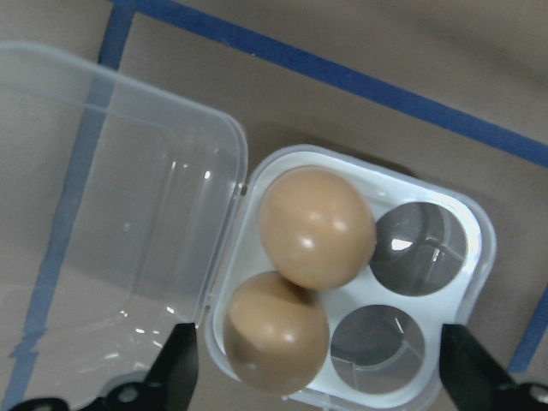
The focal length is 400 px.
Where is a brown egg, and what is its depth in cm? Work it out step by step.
Position in the image: (276, 329)
Opposite edges: (248, 384), (300, 288)
Apparent size = √((300 − 248)² + (384 − 288)²) = 109 px
True size ≈ 3.8 cm
Distance from the camera = focal length × true size / apparent size = 400 × 3.8 / 109 = 13.9 cm
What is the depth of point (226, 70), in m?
0.181
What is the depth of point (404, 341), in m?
0.183
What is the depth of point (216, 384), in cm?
20.5
